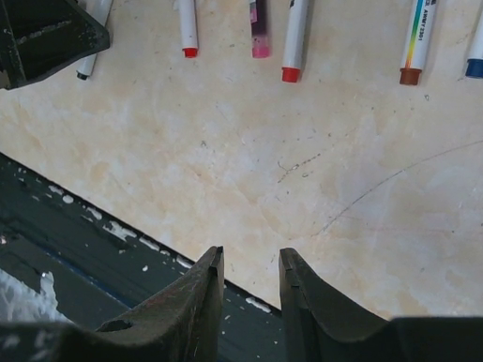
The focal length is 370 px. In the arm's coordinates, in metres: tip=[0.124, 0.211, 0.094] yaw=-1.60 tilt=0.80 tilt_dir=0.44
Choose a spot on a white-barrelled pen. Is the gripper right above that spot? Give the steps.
White-barrelled pen: pixel (100, 12)
Spot straight below the gripper: (314, 215)
Gap right in the picture ≈ -0.159 m
Gap up in the picture ≈ 0.134 m
Picture right, in the arm's axes = (cos(yaw), sin(yaw)) = (cos(-1.60), sin(-1.60)) = (-0.029, -1.000)
Picture up, in the arm's axes = (-sin(yaw), cos(yaw)) = (1.000, -0.029)
Move = gap right × picture right + gap up × picture up = -0.159 × (-0.029, -1.000) + 0.134 × (1.000, -0.029) = (0.139, 0.155) m
Goal = tip + move = (0.124, 0.211) + (0.139, 0.155) = (0.263, 0.366) m
Distance to move = √(0.139² + 0.155²) = 0.208 m
Lined up (within 0.02 m)? 0.208 ≥ 0.02, so no
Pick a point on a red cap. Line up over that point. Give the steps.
Red cap: pixel (291, 74)
Spot straight below the gripper: (314, 215)
Gap right in the picture ≈ -0.012 m
Gap up in the picture ≈ 0.082 m
Picture right, in the arm's axes = (cos(yaw), sin(yaw)) = (cos(-1.60), sin(-1.60)) = (-0.029, -1.000)
Picture up, in the arm's axes = (-sin(yaw), cos(yaw)) = (1.000, -0.029)
Move = gap right × picture right + gap up × picture up = -0.012 × (-0.029, -1.000) + 0.082 × (1.000, -0.029) = (0.082, 0.010) m
Goal = tip + move = (0.124, 0.211) + (0.082, 0.010) = (0.206, 0.221) m
Distance to move = √(0.082² + 0.010²) = 0.083 m
Lined up already (within 0.02 m)? 0.083 ≥ 0.02, so no
